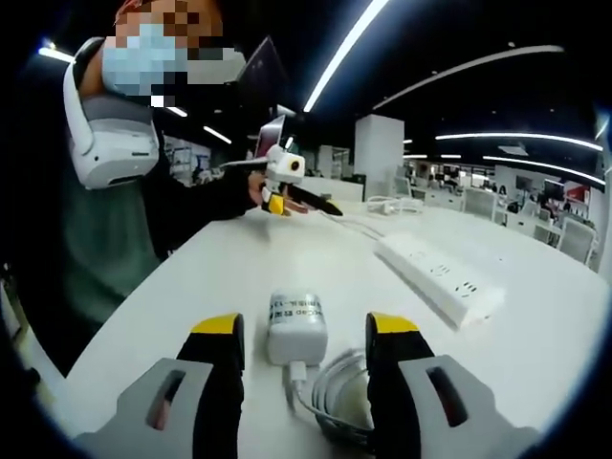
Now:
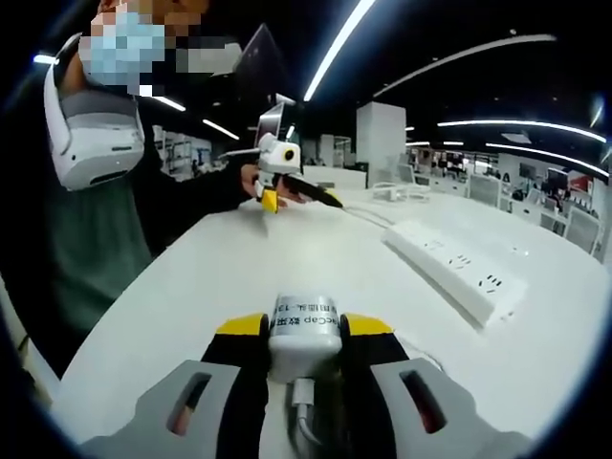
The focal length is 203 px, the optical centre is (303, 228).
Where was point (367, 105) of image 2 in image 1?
[366, 117]
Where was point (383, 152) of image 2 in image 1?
[381, 164]
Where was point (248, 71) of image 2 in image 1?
[251, 81]
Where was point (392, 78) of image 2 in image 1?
[392, 91]
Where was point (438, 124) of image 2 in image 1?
[436, 137]
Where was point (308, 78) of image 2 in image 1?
[308, 90]
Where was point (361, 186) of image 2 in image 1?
[358, 199]
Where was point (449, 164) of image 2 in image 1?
[446, 177]
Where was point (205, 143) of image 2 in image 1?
[204, 150]
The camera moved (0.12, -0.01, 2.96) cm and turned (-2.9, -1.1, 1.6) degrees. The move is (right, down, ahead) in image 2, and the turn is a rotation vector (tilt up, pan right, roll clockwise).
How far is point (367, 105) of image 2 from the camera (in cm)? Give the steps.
Match in image 1: (366, 117)
Lens distortion: too large to triangulate
Estimated depth: about 440.6 cm
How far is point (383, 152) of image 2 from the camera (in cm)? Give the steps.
Match in image 1: (381, 164)
Lens distortion: too large to triangulate
Estimated depth: about 450.1 cm
